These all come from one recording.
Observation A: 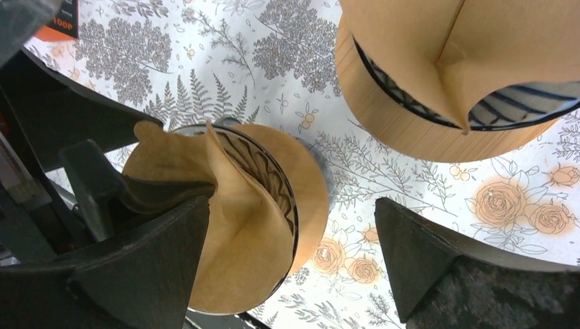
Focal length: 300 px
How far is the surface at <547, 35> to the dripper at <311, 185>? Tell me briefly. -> 5.5 inches or so.
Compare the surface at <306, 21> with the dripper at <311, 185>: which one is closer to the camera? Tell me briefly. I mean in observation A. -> Looks like the dripper at <311, 185>.
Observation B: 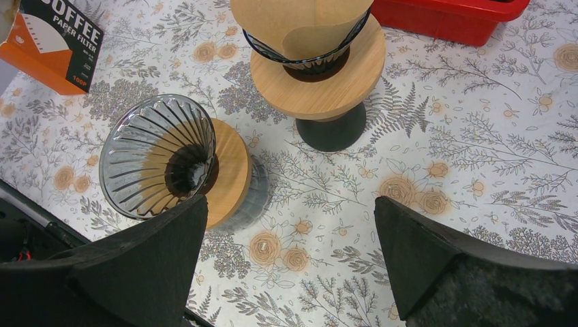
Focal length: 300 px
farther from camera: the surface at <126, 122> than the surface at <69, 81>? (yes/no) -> No.
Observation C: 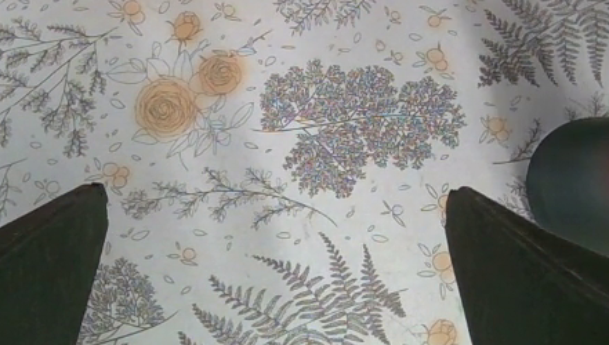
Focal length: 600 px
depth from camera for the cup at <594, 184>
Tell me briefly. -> Around 12.6 inches.
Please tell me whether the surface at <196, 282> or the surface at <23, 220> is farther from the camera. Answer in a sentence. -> That would be the surface at <196, 282>.
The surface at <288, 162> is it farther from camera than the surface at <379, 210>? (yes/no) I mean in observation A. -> Yes.
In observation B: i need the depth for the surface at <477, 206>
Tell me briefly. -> Somewhere near 12.7 inches.
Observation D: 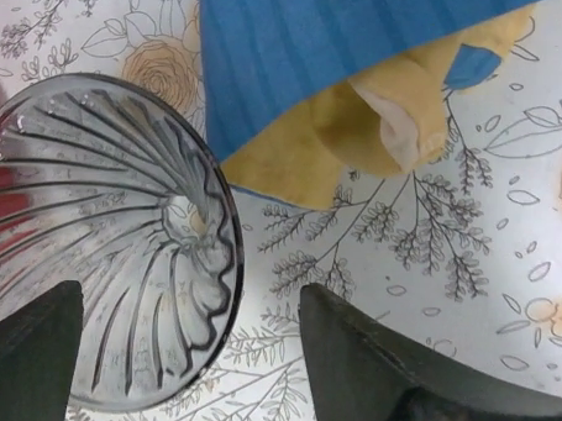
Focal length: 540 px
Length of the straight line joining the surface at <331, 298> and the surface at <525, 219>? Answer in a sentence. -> I'd say 4.3 inches.
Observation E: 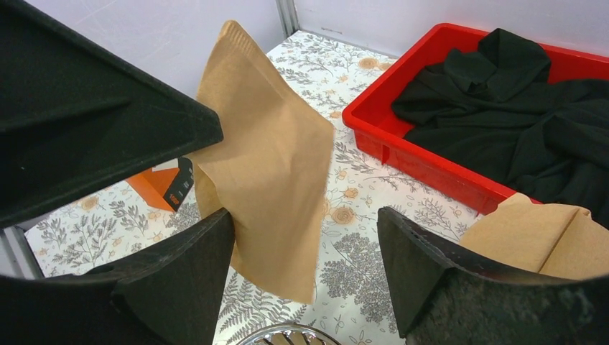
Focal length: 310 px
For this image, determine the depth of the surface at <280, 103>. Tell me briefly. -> Somewhere near 5.5 inches.
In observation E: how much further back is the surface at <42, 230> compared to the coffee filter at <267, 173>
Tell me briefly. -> Close to 14.7 inches.
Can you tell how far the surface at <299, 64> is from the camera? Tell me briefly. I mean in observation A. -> Approximately 12.4 inches.
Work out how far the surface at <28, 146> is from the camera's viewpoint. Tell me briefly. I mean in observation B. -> Somewhere near 20.0 inches.
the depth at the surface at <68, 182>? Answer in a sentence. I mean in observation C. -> It's about 14.4 inches away.
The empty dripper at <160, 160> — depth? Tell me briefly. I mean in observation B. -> Somewhere near 11.5 inches.
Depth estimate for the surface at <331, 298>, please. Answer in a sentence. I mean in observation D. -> It's 5.2 inches away.
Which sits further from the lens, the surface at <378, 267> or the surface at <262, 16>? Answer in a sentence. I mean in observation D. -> My answer is the surface at <378, 267>.
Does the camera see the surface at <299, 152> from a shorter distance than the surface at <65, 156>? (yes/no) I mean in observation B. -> Yes.
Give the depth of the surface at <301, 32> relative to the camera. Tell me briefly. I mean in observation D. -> 5.4 inches or so.
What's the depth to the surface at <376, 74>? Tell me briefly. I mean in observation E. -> About 24.1 inches from the camera.
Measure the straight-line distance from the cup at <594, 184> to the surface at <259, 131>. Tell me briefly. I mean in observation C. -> 7.6 inches
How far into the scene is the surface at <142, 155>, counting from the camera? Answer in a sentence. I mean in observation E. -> That's 4.3 inches.
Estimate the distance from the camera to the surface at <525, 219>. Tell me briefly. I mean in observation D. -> Maybe 8.2 inches.
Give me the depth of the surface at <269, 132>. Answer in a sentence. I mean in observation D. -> The surface at <269, 132> sits about 7.5 inches away.
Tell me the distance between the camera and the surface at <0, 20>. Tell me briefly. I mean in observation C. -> Close to 14.7 inches.
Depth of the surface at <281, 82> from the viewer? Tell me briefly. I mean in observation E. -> 5.4 inches from the camera.
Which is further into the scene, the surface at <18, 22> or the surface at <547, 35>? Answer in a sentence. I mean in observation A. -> The surface at <547, 35> lies farther out.
